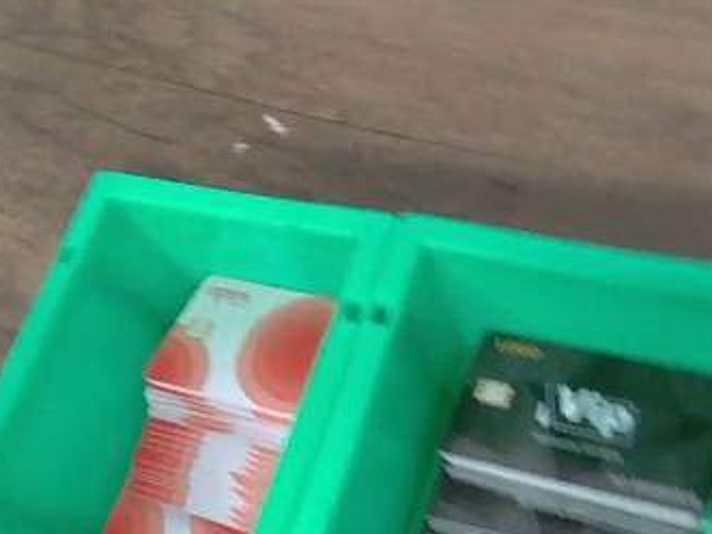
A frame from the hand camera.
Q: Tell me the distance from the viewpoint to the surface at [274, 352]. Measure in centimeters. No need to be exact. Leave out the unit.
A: 32
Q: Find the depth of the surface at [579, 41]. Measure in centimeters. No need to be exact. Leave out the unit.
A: 38
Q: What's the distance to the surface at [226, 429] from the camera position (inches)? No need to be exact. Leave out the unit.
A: 13
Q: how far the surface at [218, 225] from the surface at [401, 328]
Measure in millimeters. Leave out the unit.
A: 85
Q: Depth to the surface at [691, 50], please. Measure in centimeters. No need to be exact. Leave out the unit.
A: 36
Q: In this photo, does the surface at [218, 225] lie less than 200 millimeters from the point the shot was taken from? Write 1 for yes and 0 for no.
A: 0
